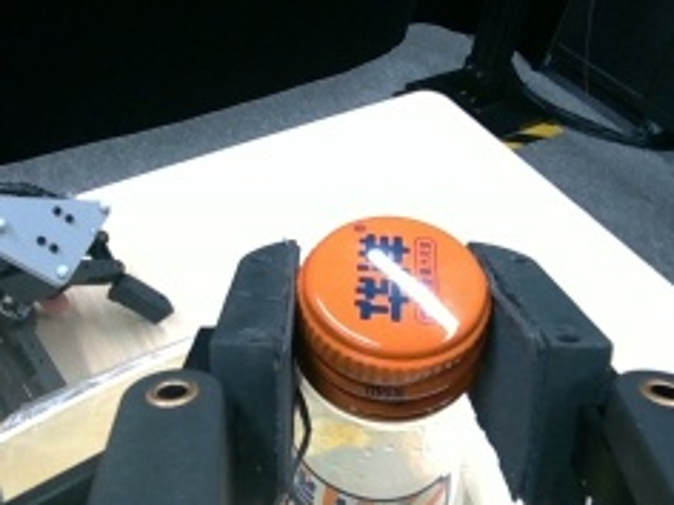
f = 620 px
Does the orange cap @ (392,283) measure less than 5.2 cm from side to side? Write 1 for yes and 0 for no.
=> 1
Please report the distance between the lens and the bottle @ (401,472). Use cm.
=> 9.3
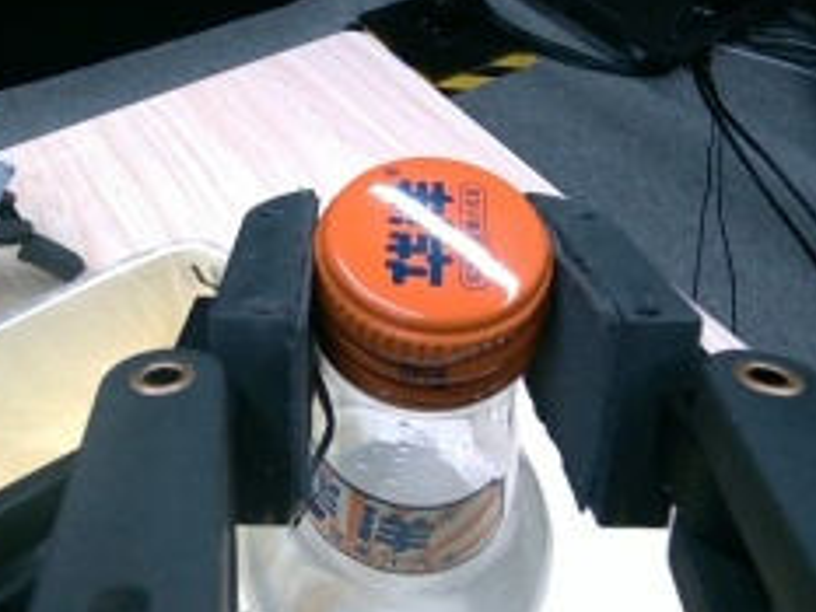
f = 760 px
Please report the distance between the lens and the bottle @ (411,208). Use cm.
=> 9.1
